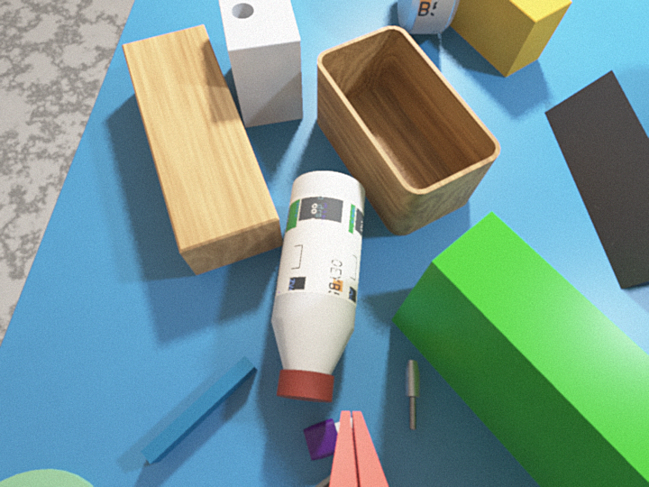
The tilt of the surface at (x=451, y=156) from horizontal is 90°.
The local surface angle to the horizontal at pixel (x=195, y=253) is 90°.
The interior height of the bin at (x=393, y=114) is 5.5 cm.
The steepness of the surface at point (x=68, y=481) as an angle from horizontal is 0°.
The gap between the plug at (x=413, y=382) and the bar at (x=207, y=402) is 8.8 cm.
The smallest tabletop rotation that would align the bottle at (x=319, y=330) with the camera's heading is 3°.
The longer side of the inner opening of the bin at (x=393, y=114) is 11.6 cm.
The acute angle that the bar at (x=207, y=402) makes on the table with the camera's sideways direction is 44°.
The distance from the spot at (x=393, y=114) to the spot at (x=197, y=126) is 14.8 cm.
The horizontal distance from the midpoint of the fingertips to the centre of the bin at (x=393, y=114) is 19.0 cm.
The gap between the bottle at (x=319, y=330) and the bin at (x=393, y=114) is 0.9 cm.
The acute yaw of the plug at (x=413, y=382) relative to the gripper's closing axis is 87°.
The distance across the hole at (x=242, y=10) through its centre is 1.5 cm.
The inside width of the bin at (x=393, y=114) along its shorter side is 6.2 cm.
